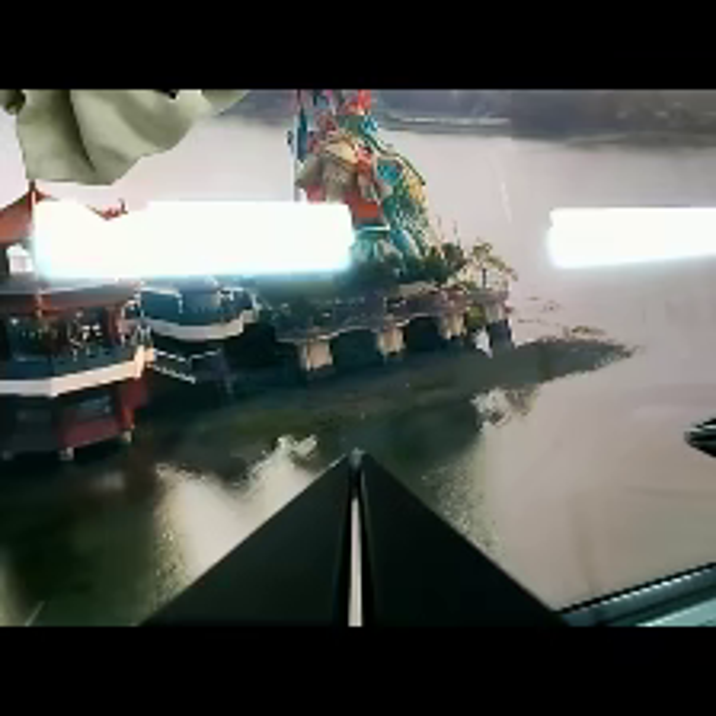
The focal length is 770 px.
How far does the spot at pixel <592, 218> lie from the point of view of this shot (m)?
Around 0.660 m

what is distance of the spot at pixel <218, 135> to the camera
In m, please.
Around 0.527 m

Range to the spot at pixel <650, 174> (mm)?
Around 700 mm

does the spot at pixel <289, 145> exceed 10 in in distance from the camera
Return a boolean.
True

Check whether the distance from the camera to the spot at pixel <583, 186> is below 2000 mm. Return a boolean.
True

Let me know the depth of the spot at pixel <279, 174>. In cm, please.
Around 54.4 cm

